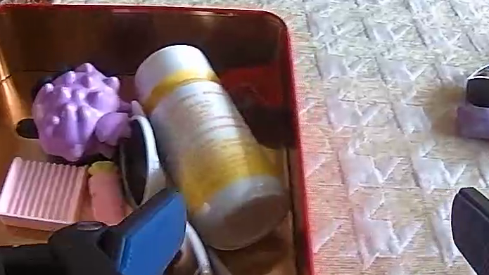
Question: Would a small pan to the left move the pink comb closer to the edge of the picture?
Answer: no

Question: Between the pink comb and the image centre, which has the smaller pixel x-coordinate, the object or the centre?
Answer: the object

